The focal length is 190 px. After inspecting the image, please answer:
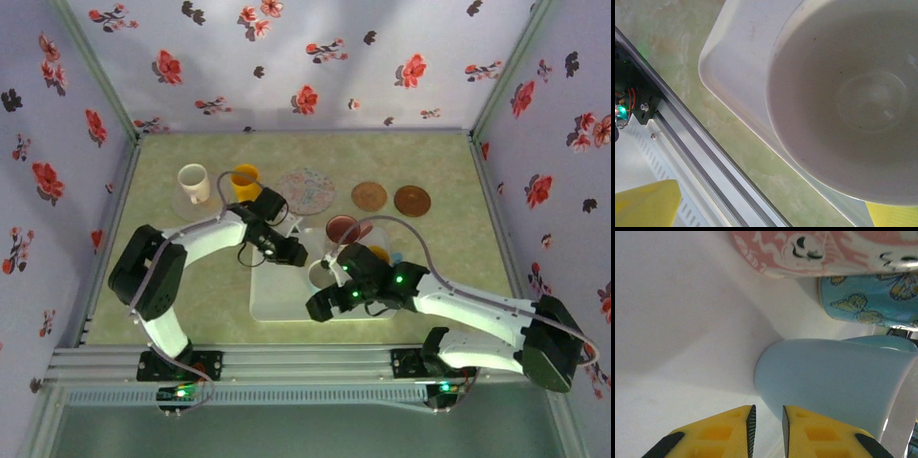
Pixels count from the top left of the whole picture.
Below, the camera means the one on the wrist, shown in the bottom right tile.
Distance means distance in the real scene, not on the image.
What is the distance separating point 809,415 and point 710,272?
0.338ft

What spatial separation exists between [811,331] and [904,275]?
0.094 metres

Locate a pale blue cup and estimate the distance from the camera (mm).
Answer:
(831, 382), 103 mm

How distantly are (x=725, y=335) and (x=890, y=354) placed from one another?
104 millimetres

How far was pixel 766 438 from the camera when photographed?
0.629ft

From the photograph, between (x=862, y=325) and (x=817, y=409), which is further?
(x=862, y=325)

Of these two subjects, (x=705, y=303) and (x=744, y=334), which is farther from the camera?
(x=744, y=334)

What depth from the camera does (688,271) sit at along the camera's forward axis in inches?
4.38

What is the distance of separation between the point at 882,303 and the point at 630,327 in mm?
176

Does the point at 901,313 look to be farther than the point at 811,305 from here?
No

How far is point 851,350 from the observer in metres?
0.110

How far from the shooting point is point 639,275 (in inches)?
3.80

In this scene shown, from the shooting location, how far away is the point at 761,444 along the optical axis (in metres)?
0.188

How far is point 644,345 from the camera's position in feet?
0.344

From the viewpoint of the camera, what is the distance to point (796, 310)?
0.181m

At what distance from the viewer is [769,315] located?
16.1cm

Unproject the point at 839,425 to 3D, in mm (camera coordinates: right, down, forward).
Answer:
(27, 30, 67)

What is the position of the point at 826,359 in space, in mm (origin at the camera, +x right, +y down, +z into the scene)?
(37, 9, 113)
